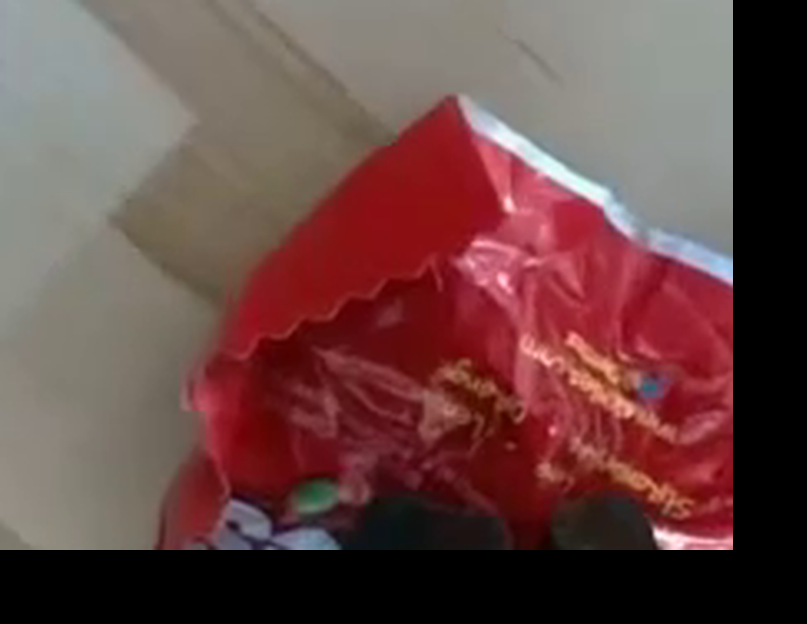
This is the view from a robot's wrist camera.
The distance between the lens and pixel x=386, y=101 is 96 mm.
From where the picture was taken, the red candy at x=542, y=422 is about 94 mm away.
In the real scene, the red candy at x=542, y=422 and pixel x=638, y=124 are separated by 28 mm, point to point.
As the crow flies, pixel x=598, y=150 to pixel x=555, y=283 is 13 mm.
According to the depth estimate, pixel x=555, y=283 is 94 mm from the camera.
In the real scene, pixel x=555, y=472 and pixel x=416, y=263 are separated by 23 mm, point to point.
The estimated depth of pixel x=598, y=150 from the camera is 96 mm.
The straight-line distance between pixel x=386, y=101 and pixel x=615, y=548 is 43 mm.
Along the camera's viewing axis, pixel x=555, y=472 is 95 mm out.
